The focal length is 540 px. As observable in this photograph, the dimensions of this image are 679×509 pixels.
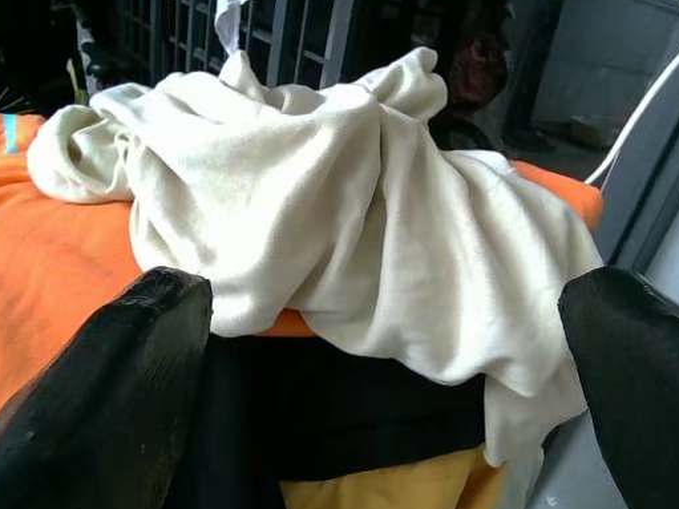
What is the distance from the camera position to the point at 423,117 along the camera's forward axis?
291 millimetres

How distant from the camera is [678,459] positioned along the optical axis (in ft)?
0.225

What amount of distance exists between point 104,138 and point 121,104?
0.022 m

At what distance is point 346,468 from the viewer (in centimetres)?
23.5

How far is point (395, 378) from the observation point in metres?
0.235

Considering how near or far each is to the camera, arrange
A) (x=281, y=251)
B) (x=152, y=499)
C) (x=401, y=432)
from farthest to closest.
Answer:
(x=401, y=432) > (x=281, y=251) > (x=152, y=499)

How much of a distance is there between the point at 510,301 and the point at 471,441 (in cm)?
8.3

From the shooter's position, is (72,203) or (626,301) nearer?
(626,301)

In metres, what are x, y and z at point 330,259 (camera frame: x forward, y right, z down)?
(0.205, -0.003, 0.002)

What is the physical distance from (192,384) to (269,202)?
10.9 centimetres

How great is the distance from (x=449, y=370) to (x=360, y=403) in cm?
4.4

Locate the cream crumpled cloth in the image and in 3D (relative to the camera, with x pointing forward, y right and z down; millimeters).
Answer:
(334, 223), at (203, -2, -12)

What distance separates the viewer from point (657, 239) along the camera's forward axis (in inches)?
27.42

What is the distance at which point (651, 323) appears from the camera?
0.075 meters

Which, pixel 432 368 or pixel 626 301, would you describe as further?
pixel 432 368

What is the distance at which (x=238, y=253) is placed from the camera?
0.198 m

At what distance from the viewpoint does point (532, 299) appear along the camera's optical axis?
0.202 m

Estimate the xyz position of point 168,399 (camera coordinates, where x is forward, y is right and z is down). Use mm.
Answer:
(82, -26, 22)
